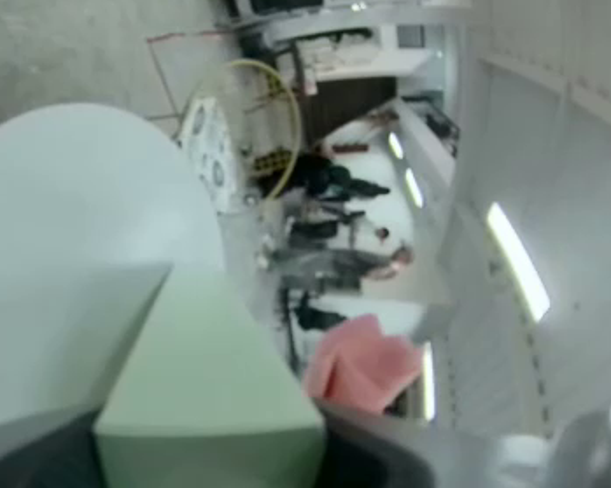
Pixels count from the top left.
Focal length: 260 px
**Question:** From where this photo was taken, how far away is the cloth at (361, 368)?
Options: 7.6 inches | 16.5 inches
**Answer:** 7.6 inches

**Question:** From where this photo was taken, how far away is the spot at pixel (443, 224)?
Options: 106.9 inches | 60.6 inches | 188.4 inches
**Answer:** 188.4 inches

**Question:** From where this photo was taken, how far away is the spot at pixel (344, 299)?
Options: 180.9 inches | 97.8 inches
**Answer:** 180.9 inches

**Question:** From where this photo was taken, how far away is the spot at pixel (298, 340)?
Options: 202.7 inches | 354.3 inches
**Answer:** 202.7 inches

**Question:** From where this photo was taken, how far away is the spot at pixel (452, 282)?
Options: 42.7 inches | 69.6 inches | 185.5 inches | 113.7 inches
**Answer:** 185.5 inches

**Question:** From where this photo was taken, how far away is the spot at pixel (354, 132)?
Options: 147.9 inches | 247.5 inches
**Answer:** 247.5 inches

